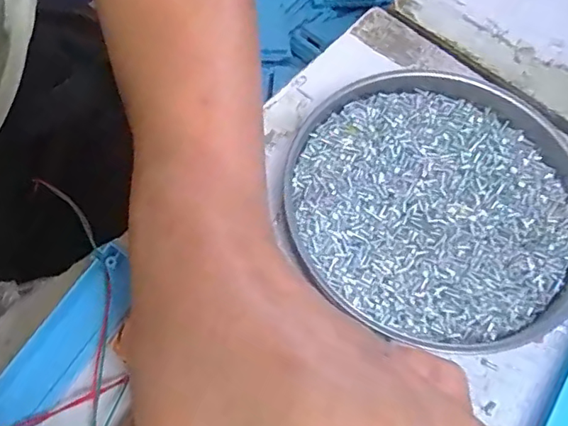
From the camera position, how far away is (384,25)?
0.325m

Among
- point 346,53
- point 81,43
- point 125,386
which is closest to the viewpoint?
point 125,386

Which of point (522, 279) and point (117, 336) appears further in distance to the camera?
point (522, 279)

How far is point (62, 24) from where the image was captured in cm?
37.7

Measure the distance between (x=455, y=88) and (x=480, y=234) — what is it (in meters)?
0.077

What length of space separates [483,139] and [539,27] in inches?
3.34

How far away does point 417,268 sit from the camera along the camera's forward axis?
266 mm

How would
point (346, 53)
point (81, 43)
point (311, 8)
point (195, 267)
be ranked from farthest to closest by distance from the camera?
point (311, 8)
point (81, 43)
point (346, 53)
point (195, 267)

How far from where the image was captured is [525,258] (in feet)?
0.881

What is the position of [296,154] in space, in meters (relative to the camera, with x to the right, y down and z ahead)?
(0.005, -0.030, 0.277)

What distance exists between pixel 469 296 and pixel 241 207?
0.136 metres

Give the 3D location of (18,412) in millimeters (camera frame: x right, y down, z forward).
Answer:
(-103, 77, 202)

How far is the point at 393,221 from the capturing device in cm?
27.5

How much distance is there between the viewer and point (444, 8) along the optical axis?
32.4 centimetres

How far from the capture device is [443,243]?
0.901 ft

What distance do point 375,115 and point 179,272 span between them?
164 mm

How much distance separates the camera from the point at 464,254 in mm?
272

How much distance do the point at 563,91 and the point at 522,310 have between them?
12.5cm

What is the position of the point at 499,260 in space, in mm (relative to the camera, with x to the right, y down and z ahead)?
(98, 21, 269)

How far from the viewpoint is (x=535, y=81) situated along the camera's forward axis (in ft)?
1.013

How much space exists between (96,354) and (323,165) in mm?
139

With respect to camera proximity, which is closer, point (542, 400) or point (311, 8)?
point (542, 400)

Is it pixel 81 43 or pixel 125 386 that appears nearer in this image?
pixel 125 386
